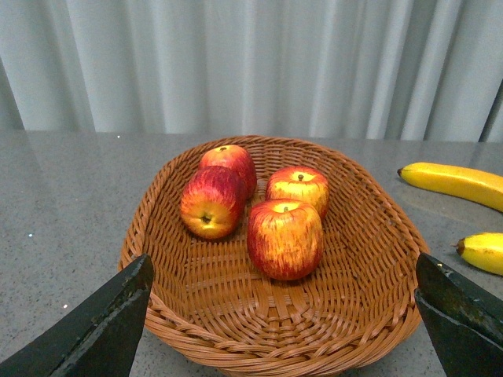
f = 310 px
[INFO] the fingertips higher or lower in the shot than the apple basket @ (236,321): Higher.
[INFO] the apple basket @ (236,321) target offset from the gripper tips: Left: 20 mm / down: 139 mm / forward: 84 mm.
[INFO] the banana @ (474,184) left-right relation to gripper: Right.
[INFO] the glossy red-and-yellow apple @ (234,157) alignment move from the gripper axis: Left: 28 mm / down: 76 mm.
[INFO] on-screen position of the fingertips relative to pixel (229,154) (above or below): Below.
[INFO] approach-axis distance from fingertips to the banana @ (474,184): 293 mm.
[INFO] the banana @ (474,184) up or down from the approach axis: Down.
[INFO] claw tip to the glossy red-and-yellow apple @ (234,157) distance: 270 mm.
